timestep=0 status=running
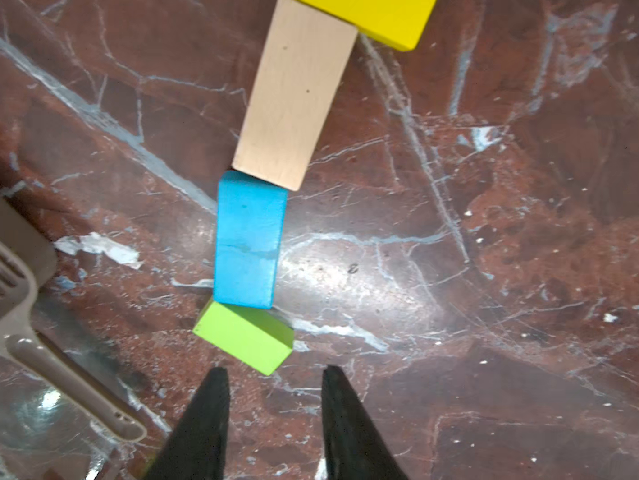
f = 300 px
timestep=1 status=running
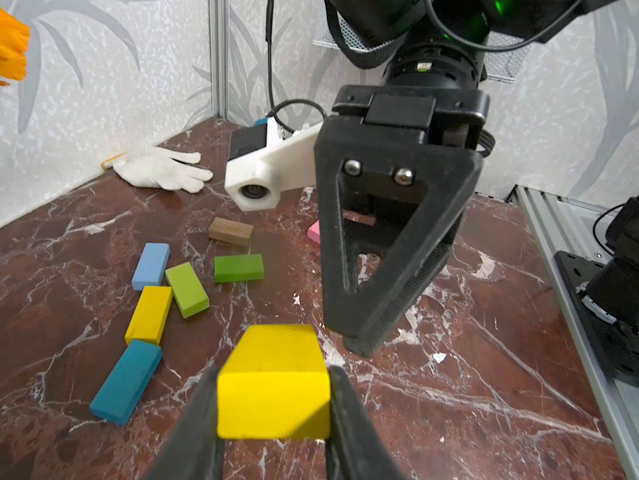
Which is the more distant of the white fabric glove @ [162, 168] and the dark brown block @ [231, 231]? The white fabric glove
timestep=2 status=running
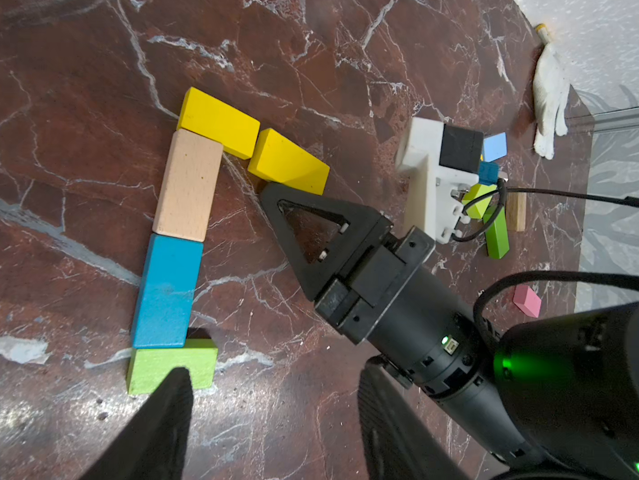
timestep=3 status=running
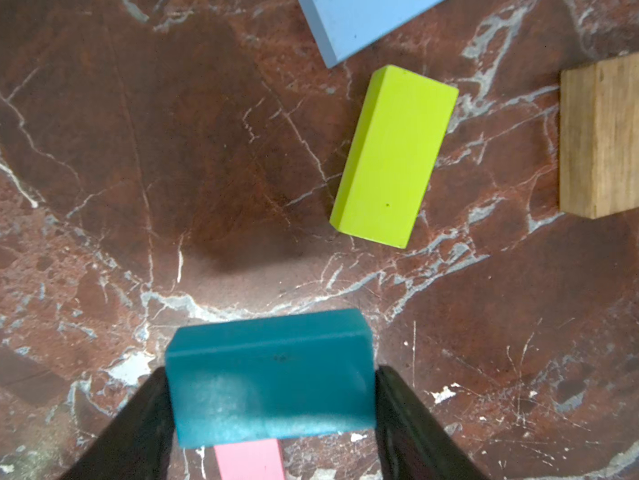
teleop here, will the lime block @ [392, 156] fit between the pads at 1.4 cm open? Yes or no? No
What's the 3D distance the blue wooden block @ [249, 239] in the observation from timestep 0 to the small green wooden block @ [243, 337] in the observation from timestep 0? 5.6 cm
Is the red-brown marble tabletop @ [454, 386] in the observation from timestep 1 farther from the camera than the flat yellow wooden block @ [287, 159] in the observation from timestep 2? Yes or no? Yes
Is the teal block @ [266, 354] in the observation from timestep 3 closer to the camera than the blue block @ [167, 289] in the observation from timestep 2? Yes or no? Yes
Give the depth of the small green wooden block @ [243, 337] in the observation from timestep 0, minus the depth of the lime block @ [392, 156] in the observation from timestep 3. 4.4 cm
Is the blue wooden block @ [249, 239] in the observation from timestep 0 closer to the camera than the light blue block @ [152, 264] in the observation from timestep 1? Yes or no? Yes
